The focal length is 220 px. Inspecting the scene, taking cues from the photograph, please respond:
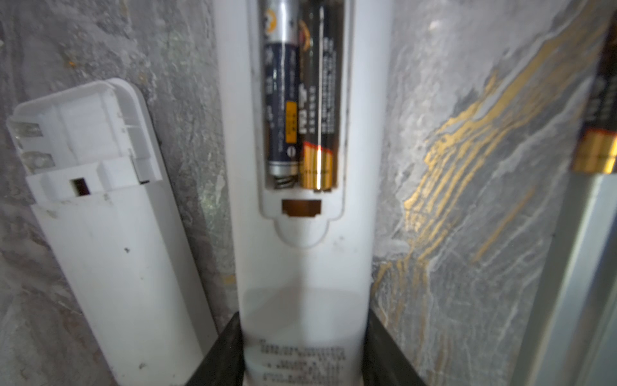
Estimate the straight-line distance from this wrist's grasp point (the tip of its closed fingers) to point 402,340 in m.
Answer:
0.047

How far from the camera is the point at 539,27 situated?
0.206 feet

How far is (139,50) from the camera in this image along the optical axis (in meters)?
0.080

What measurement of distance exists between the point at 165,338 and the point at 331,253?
80mm

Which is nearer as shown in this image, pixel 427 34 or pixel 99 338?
pixel 427 34

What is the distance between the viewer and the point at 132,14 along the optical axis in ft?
0.252

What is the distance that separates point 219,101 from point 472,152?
0.300ft

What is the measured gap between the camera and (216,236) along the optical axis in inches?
3.77

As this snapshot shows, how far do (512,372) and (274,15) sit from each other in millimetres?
155

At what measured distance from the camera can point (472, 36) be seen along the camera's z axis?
65 millimetres

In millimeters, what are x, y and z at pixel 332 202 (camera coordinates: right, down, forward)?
(9, 1, 64)

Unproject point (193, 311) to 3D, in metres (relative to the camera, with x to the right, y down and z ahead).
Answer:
(-0.047, 0.045, 0.094)

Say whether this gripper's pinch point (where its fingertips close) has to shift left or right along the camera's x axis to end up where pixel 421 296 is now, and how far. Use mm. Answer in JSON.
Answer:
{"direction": "right", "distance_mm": 50}

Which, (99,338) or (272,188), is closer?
(272,188)

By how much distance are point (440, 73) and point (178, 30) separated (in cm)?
9.0

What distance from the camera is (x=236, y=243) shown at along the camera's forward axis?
0.070 meters

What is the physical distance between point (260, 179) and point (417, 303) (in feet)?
0.267

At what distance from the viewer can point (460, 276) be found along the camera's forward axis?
85 mm

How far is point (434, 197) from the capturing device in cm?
7.9

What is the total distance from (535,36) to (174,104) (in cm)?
12.0

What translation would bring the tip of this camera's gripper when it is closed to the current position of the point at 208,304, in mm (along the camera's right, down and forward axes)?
(-45, -3, 12)

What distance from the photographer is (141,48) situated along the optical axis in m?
0.080

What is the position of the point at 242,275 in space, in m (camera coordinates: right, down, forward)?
(-0.020, 0.024, 0.072)

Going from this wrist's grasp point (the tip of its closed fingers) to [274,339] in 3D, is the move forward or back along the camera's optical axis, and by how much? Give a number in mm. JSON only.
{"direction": "back", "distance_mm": 18}

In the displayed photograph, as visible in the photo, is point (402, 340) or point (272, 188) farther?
point (402, 340)
